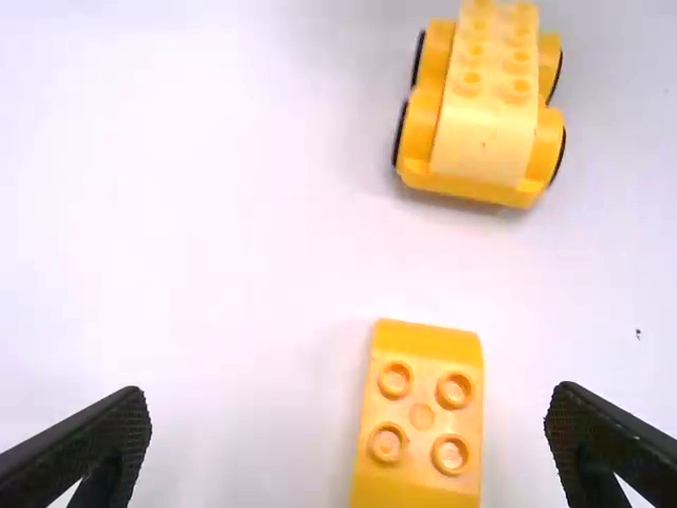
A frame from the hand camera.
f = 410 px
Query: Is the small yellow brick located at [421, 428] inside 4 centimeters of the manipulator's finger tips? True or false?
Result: true
